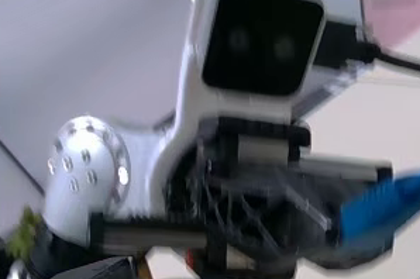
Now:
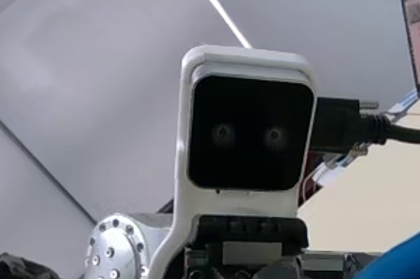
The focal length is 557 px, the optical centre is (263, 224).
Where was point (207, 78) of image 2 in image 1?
moved
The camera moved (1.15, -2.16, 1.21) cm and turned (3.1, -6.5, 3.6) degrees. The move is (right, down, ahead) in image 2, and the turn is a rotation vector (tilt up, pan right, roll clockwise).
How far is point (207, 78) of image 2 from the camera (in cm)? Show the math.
Match in image 1: it moved, so can't triangulate
Depth by eye ~ 16.4 cm
